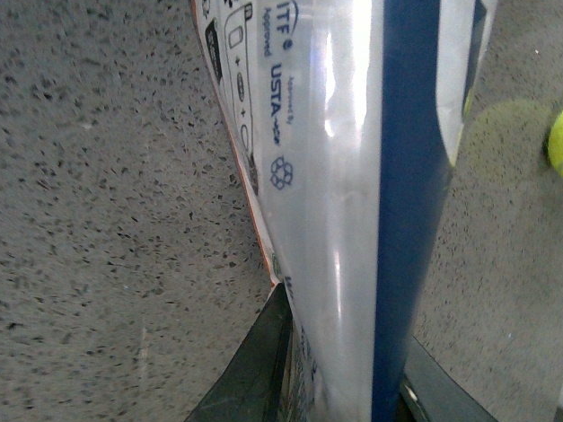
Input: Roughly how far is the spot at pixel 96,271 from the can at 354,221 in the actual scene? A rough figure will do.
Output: 10 cm
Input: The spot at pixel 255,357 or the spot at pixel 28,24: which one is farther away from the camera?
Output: the spot at pixel 28,24
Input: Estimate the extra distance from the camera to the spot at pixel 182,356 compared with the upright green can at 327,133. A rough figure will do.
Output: no upright green can in view
